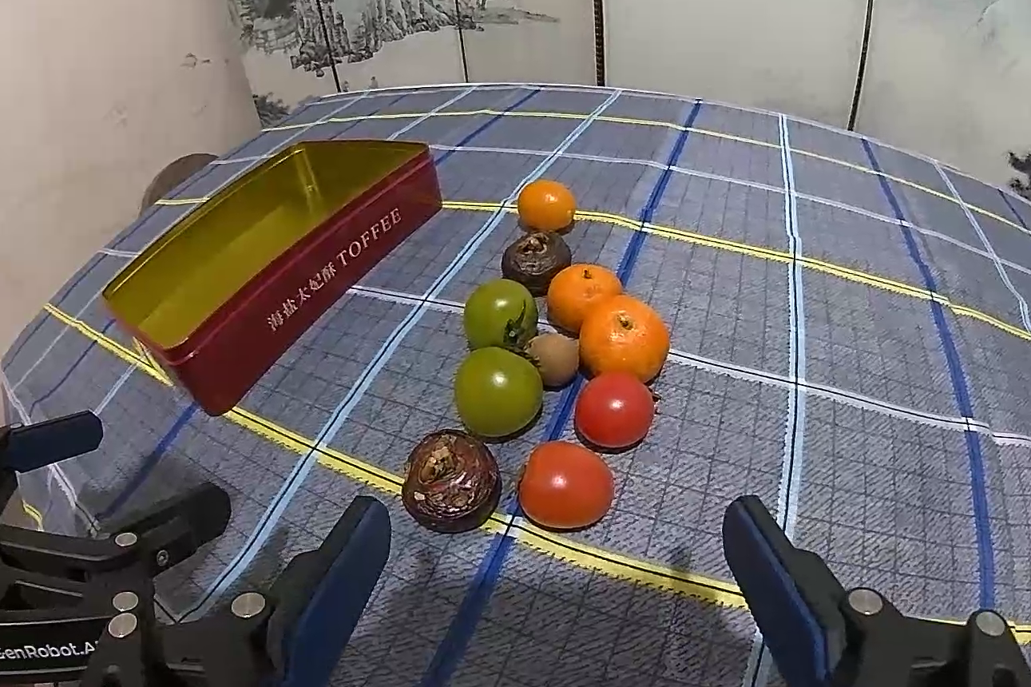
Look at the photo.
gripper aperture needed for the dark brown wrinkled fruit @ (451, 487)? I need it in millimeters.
36 millimetres
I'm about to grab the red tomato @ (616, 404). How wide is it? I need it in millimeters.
31 millimetres
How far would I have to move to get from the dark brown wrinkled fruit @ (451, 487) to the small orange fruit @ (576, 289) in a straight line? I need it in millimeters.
113 millimetres
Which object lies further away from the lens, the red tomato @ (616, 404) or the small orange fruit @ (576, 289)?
The small orange fruit
